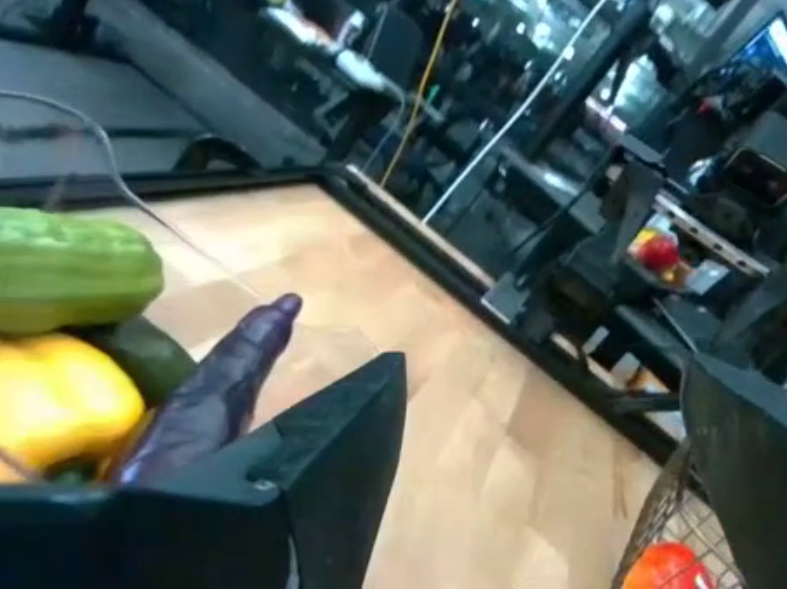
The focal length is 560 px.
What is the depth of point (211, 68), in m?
3.421
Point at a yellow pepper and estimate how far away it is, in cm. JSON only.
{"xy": [40, 391], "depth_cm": 20.9}
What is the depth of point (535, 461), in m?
0.560
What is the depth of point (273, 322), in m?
0.305
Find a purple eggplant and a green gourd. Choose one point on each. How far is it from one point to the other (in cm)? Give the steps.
Purple eggplant: at (202, 417), depth ≈ 23.4 cm
Green gourd: at (25, 270), depth ≈ 20.8 cm
Difference in the image plane ≈ 8.2 cm
Depth difference = 23.4 - 20.8 = 2.6 cm
Total distance = √(difference in the image plane² + depth difference²) = √(8.2² + 2.6²) = 8.6 cm
